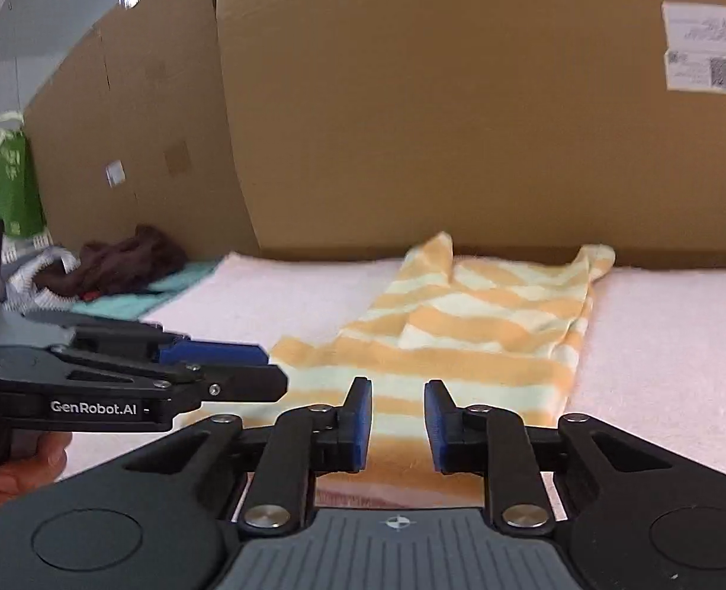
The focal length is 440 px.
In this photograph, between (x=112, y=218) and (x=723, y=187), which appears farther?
(x=112, y=218)

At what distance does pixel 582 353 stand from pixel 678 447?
11.4 centimetres

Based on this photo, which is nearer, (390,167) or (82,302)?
(390,167)

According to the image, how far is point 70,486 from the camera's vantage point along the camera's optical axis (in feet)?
0.176

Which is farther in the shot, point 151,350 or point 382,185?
point 382,185

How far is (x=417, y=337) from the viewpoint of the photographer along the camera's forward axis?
1.033ft

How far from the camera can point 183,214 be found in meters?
0.751

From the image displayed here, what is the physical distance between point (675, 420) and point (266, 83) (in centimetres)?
56.5

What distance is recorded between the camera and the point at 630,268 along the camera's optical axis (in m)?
0.402

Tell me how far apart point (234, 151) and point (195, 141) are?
0.124m

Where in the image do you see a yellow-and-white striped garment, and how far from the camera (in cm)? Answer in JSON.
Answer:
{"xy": [484, 333], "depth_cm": 30.1}

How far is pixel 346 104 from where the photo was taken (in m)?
0.483

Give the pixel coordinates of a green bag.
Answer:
[13, 185]

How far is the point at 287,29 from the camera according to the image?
47.4 cm

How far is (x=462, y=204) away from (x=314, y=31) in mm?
274

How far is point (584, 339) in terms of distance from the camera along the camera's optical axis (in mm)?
300

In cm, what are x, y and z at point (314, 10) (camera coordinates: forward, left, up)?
(44.7, 6.5, 33.7)

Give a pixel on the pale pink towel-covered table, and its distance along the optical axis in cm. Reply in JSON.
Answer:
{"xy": [721, 345], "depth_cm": 24.0}

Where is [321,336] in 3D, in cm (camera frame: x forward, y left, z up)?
(39.6, 3.7, -3.7)

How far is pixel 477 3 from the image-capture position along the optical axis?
1.191 feet
